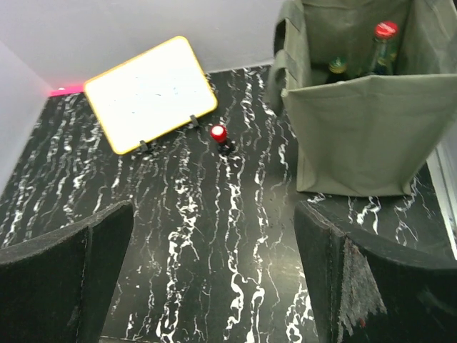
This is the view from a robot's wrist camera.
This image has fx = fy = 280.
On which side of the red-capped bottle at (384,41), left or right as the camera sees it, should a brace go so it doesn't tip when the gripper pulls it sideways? left
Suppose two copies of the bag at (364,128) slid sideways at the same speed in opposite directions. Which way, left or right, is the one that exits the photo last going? left
